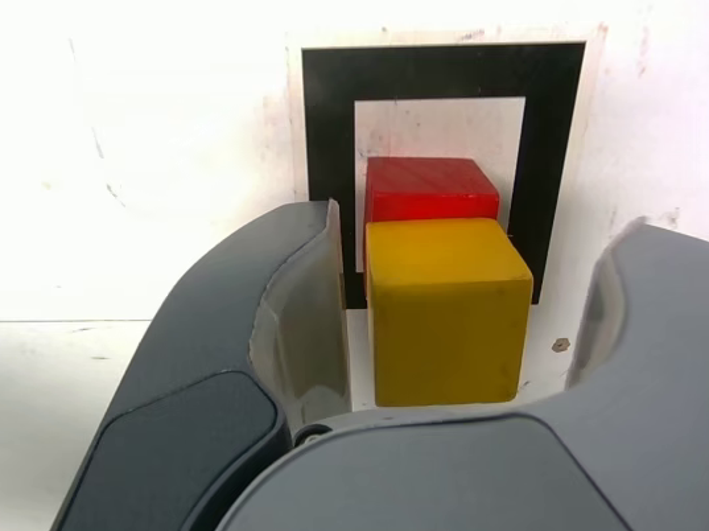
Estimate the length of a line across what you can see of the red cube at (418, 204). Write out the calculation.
True size ≈ 4.2 cm
Endpoints: (366, 204), (498, 204)
Apparent size = 498 − 366 = 132 px
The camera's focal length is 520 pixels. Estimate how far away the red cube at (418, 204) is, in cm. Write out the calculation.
Distance = focal length × true size ÷ apparent size = 520 × 4.2 ÷ 132 = 16.5 cm
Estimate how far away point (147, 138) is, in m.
0.191
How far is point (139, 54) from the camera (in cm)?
17.8
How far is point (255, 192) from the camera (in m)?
0.201
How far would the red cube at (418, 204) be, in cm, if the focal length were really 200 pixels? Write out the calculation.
Distance = focal length × true size ÷ apparent size = 200 × 4.2 ÷ 132 = 6.4 cm
